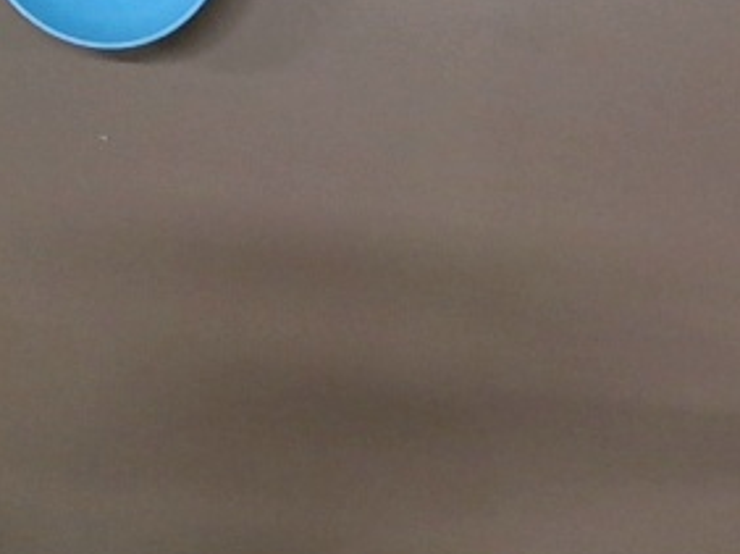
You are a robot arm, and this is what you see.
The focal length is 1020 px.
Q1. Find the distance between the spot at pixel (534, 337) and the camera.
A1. About 65.1 cm

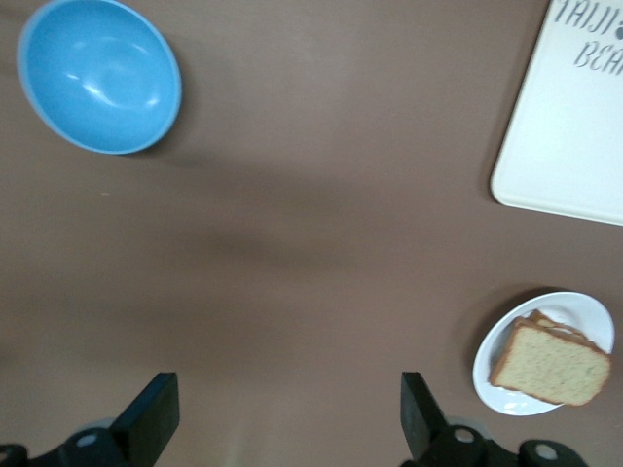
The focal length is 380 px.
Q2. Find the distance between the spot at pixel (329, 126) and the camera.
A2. About 43.5 cm

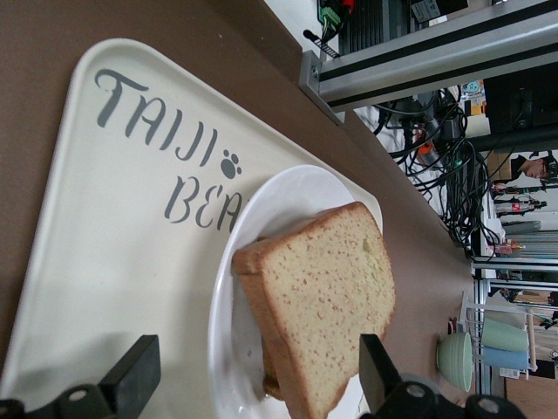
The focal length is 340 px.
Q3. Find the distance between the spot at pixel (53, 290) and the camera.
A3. About 14.1 cm

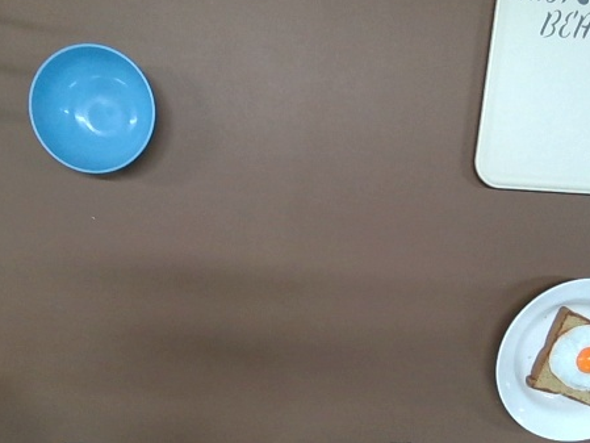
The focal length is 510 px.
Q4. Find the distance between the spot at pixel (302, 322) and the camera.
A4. About 64.9 cm

